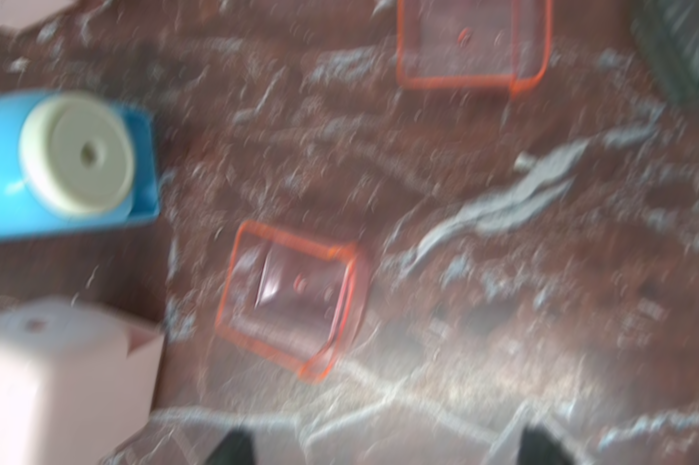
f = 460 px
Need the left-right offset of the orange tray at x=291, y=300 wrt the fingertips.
left by 5.0 cm
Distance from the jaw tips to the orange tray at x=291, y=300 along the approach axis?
~12.6 cm
